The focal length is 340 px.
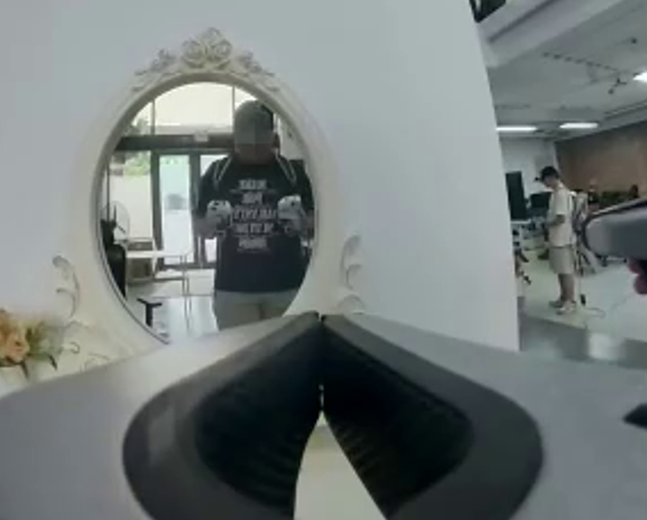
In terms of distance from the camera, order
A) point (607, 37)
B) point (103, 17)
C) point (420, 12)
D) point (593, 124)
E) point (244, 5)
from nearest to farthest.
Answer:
point (103, 17) < point (244, 5) < point (420, 12) < point (607, 37) < point (593, 124)

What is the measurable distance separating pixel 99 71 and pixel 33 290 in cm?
44.5

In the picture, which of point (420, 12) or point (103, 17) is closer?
point (103, 17)

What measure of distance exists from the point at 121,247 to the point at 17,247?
204 mm

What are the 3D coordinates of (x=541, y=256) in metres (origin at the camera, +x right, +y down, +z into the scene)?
(3.484, 0.109, 5.176)

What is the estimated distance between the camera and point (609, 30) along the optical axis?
2063 mm

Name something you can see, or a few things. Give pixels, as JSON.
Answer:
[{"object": "oval mirror", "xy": [213, 185]}]

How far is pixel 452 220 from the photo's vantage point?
0.846 m

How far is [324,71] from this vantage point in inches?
26.94

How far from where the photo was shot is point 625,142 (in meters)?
4.418

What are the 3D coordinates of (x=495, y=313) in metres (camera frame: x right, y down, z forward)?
(0.468, 0.164, 0.931)

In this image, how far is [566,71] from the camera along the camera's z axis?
3089mm

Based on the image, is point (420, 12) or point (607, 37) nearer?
point (420, 12)

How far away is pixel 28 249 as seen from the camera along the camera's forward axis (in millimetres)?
538

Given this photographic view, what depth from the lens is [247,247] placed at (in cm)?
71.9

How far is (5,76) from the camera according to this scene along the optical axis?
1.509ft

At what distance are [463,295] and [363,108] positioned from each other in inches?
21.10

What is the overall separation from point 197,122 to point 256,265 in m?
0.326
